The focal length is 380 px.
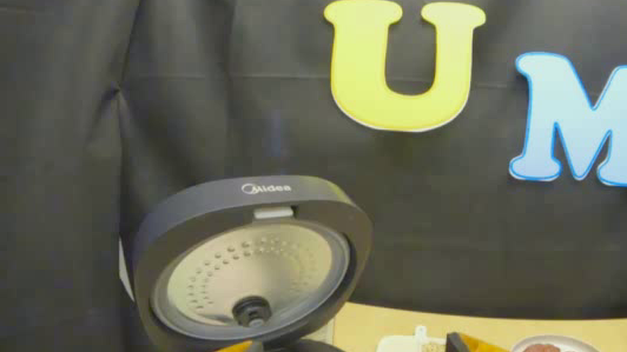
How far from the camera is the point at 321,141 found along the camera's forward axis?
879 millimetres

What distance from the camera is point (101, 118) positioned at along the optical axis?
0.866 metres

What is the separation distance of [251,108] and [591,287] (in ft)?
3.382

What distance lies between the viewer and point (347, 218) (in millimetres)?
364

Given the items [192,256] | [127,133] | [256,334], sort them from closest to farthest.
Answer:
[192,256] < [256,334] < [127,133]

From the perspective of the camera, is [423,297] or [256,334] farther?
[423,297]

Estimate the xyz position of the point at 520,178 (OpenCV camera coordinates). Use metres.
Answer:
(0.470, 0.006, 0.767)

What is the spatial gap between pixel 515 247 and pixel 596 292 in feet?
1.015

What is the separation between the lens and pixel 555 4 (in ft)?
2.187

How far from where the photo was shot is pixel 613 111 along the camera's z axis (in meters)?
0.668

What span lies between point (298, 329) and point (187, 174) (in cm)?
63.1

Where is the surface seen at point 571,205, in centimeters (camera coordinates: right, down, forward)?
(60.6, 8.1, 73.9)

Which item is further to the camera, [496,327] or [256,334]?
[496,327]

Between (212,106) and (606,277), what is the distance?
3.764 feet

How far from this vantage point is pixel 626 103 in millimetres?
652

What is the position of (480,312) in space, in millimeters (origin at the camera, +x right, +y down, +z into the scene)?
(423, 406, 846)

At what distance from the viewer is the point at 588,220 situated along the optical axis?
0.729 m

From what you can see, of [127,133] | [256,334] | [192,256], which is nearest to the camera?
[192,256]

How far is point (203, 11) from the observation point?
0.888 metres

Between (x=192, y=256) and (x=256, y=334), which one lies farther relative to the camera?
(x=256, y=334)

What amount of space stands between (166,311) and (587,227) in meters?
0.904

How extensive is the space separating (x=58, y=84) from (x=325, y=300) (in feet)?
2.681

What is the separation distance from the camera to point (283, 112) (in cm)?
88.9
